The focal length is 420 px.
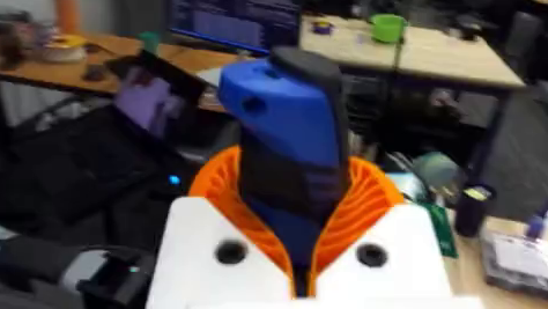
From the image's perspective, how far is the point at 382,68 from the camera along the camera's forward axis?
2306mm

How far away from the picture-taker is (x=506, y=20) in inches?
194.26

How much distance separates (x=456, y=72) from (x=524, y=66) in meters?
3.133

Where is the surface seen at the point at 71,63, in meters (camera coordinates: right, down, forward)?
(-0.918, -0.416, 1.936)

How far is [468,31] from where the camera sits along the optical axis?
283.1 cm

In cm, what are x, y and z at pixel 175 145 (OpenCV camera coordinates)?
(-23.6, -2.3, 102.0)

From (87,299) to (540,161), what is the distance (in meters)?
3.488

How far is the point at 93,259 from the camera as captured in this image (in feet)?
1.586

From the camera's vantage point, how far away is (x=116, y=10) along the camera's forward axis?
3.705m

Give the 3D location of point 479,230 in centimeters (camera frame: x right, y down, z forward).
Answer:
(42.7, 15.9, 87.1)

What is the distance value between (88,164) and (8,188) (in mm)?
1561

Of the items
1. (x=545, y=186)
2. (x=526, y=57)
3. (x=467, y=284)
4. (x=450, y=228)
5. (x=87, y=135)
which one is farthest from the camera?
(x=526, y=57)

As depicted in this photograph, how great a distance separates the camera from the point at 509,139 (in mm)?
3459

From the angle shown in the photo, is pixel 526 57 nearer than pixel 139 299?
No

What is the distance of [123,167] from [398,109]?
210.4 centimetres

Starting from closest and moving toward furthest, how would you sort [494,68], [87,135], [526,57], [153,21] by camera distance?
[87,135] < [494,68] < [153,21] < [526,57]

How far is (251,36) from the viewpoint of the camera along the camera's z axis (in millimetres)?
1618

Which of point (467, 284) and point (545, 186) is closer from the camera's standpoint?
point (467, 284)

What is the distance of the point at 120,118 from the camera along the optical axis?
45.81 inches

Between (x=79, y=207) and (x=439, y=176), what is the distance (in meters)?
0.932

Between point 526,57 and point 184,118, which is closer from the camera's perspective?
point 184,118

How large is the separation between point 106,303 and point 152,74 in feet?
2.630

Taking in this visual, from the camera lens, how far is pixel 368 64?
7.647ft
